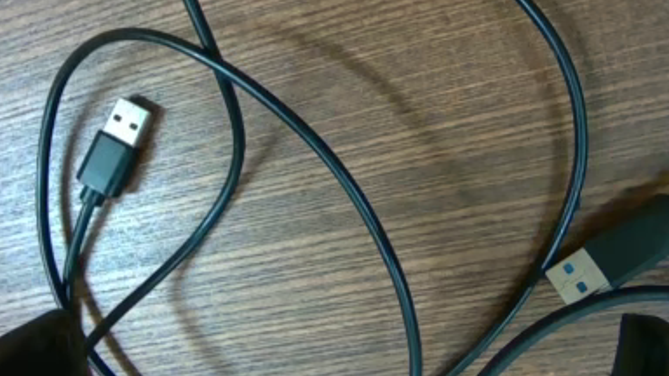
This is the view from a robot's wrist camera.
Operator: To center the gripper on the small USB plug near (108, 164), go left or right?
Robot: left
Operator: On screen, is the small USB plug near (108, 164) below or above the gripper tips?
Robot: above
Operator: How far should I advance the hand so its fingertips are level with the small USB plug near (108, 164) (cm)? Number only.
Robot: 8.5
